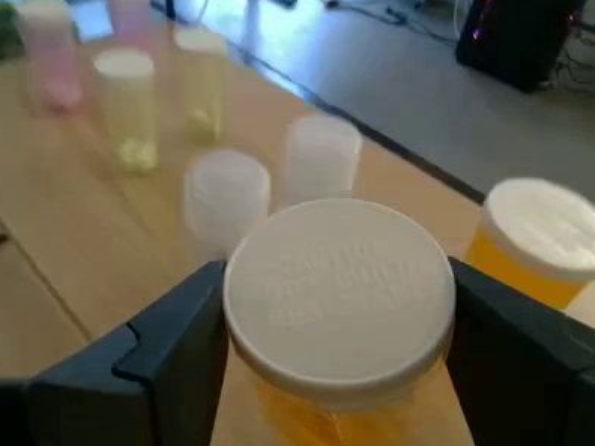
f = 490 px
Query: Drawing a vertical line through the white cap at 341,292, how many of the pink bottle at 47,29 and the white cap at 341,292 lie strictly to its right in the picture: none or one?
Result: none
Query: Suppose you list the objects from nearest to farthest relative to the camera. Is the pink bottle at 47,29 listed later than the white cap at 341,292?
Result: yes
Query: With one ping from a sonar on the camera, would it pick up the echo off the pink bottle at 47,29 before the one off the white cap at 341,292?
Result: no
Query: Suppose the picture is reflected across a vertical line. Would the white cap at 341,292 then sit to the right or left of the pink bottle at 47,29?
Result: left
